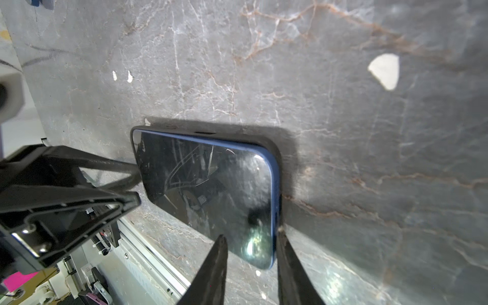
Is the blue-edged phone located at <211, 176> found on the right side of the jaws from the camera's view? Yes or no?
No.
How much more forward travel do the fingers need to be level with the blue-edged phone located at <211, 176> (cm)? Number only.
2.7
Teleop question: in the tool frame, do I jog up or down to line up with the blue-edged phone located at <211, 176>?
up
